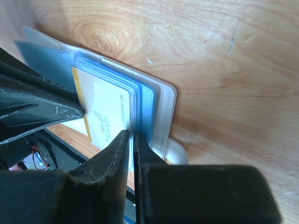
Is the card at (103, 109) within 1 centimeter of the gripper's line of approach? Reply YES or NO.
NO.
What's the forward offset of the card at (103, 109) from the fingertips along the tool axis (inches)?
0.6 inches.
